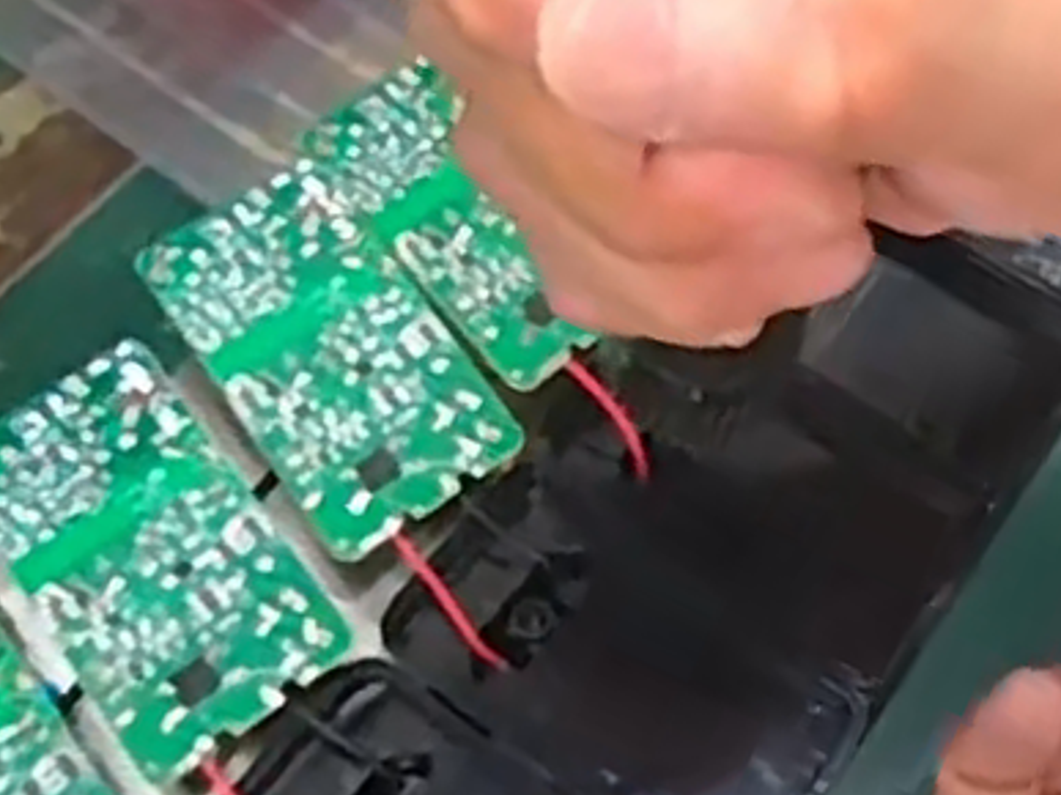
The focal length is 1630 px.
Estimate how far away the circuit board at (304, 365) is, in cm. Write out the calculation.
Edges: (225, 208), (438, 508)
True span ≈ 7.0 cm
Span in the image = sqrt((438 - 225)^2 + (508 - 208)^2) = 368 px
Depth = focal length * true span / span in the image = 1630 * 7.0 / 368 = 31.0 cm
